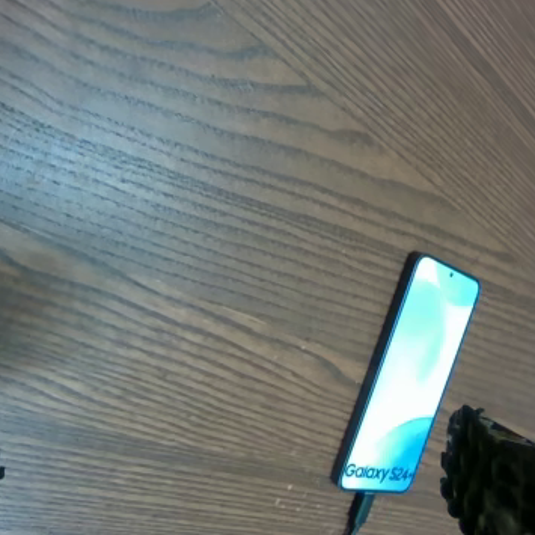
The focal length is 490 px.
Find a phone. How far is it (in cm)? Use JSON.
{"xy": [436, 299], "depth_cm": 31.5}
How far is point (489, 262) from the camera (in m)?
0.356
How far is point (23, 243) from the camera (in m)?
0.189
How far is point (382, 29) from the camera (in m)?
0.263
